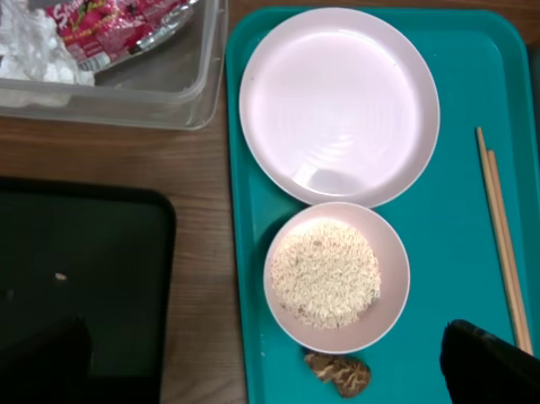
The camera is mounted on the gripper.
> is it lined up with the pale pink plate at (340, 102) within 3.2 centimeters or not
No.
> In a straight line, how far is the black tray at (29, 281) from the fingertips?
The black tray at (29, 281) is 28.8 centimeters away.
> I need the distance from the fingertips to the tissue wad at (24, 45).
About 29.2 centimeters.
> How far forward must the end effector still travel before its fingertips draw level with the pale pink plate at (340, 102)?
Roughly 28.6 centimeters.
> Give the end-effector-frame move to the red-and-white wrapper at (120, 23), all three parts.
Roughly 11.6 centimeters left, 7.4 centimeters up and 25.0 centimeters forward.
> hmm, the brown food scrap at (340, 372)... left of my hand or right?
Right, I think.
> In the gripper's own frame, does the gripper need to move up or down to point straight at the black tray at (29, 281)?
In the gripper's frame, the vertical direction toward the black tray at (29, 281) is down.
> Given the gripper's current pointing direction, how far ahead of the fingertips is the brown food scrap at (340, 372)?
Around 14.0 centimeters forward.
